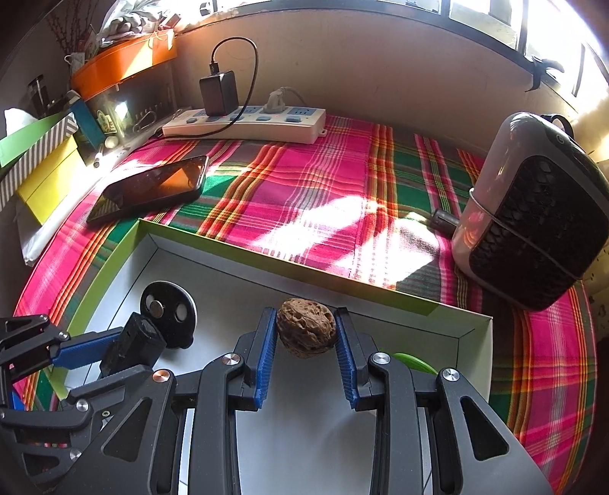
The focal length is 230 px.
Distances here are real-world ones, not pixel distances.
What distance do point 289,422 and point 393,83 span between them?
1.416ft

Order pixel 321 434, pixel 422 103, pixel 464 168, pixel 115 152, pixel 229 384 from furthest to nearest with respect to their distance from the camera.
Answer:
pixel 115 152
pixel 422 103
pixel 464 168
pixel 321 434
pixel 229 384

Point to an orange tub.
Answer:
[121, 64]

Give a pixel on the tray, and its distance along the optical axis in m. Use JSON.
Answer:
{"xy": [342, 297], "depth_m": 0.127}

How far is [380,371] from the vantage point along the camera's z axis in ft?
0.239

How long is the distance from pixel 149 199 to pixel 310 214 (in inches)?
6.47

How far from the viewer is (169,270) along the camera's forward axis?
0.158 m

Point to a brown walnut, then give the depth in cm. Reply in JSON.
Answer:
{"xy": [306, 332], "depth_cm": 10.2}

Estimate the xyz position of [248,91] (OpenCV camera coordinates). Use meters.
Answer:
(-0.106, -0.320, 0.367)

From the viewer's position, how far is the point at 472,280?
148 millimetres

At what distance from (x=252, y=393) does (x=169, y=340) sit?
80 millimetres

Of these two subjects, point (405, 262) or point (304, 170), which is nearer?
point (405, 262)

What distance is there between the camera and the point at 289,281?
0.437 feet

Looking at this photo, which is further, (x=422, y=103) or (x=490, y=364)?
(x=422, y=103)

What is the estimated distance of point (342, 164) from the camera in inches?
9.45

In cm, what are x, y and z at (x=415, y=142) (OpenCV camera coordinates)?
(16.7, -16.8, 29.0)

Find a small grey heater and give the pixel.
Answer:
[533,232]

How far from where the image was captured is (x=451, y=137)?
0.302 metres

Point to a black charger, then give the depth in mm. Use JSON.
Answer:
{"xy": [219, 94], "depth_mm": 256}

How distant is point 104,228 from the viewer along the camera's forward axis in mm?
191

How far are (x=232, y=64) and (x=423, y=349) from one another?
1.726 feet

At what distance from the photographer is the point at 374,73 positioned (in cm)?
27.8
